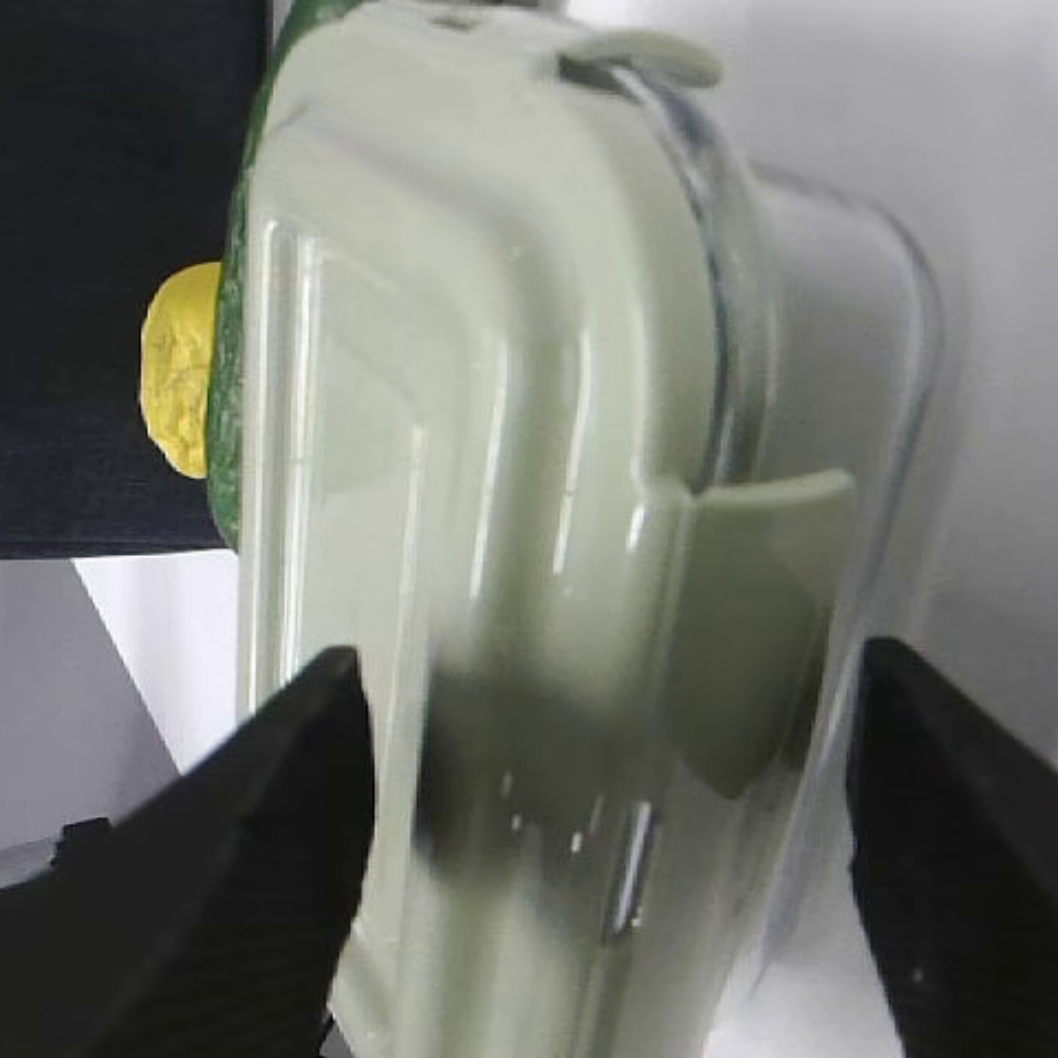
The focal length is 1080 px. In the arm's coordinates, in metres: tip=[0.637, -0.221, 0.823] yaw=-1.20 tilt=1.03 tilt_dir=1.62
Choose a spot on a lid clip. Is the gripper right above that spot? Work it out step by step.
Lid clip: at (752, 629)
Spot straight below the gripper: (602, 716)
Gap right in the picture ≈ 0.025 m
Gap up in the picture ≈ 0.016 m
Picture right, in the arm's axes = (cos(yaw), sin(yaw)) = (cos(-1.20), sin(-1.20)) = (0.362, -0.932)
Picture up, in the arm's axes = (-sin(yaw), cos(yaw)) = (0.932, 0.362)
Move = gap right · picture right + gap up · picture up = 0.025 · (0.362, -0.932) + 0.016 · (0.932, 0.362) = (0.024, -0.018) m
New position = tip + move = (0.637, -0.221) + (0.024, -0.018) = (0.661, -0.239) m
Length of the move = √(0.024² + (-0.018)²) = 0.030 m
Lined up (within 0.02 m)? 0.030 ≥ 0.02, so no
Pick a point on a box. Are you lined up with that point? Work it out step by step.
Box: at (567, 532)
Spot straight below the gripper: (602, 716)
Gap right in the picture ≈ 0.017 m (measured parallel to the ground, though from here the point appears left of the landing spot)
Gap up in the picture ≈ 0.025 m
Picture right, in the arm's axes = (cos(yaw), sin(yaw)) = (cos(-1.20), sin(-1.20)) = (0.362, -0.932)
Picture up, in the arm's axes = (-sin(yaw), cos(yaw)) = (0.932, 0.362)
Move = gap right · picture right + gap up · picture up = 0.017 · (0.362, -0.932) + 0.025 · (0.932, 0.362) = (0.029, -0.007) m
New position = tip + move = (0.637, -0.221) + (0.029, -0.007) = (0.666, -0.228) m
Length of the move = √(0.029² + (-0.007)²) = 0.030 m
Lined up (within 0.02 m)? 0.030 ≥ 0.02, so no
